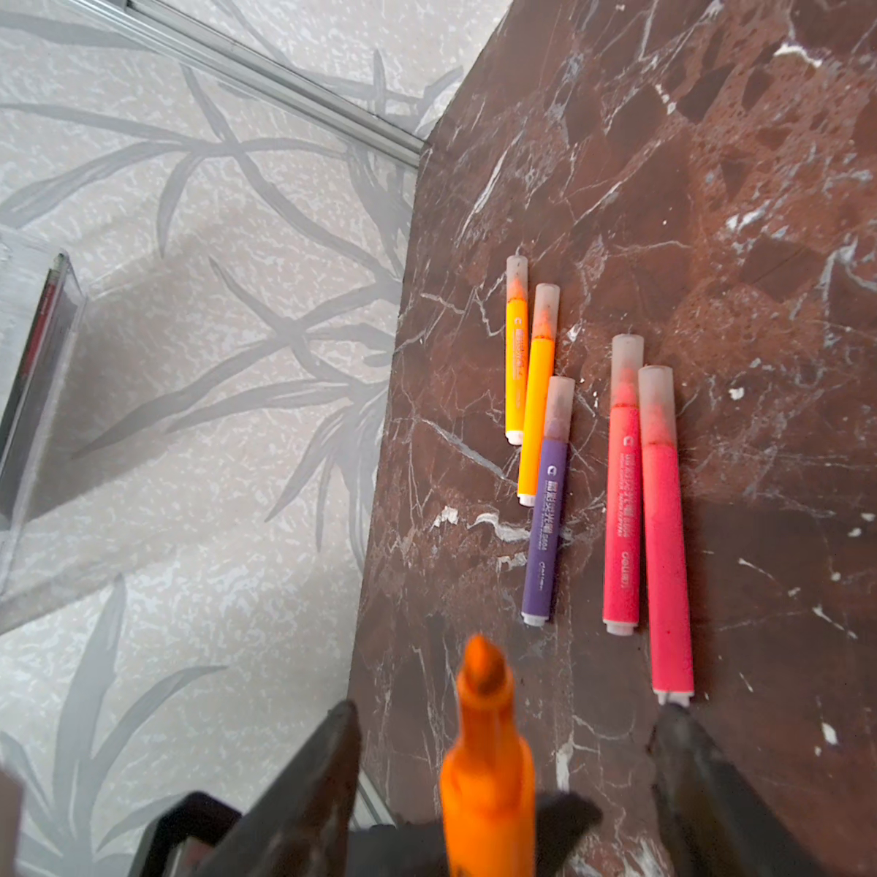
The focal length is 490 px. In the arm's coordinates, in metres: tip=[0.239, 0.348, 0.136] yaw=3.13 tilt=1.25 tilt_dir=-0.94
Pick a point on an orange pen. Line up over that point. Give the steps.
Orange pen: at (484, 758)
Spot straight below the gripper: (845, 698)
Offset right in the picture ≈ 0.004 m
Offset up in the picture ≈ -0.004 m
Picture right, in the arm's axes = (cos(yaw), sin(yaw)) = (cos(3.13), sin(3.13)) = (-1.000, 0.012)
Picture up, in the arm's axes = (-sin(yaw), cos(yaw)) = (-0.012, -1.000)
Move = offset right * picture right + offset up * picture up = 0.004 * (-1.000, 0.012) + (-0.004) * (-0.012, -1.000) = (-0.004, 0.004) m
Target = tip + move = (0.239, 0.348) + (-0.004, 0.004) = (0.235, 0.352) m
Length of the move = sqrt((-0.004)^2 + 0.004^2) = 0.006 m
Lined up already (within 0.02 m)? 0.006 < 0.02, so yes
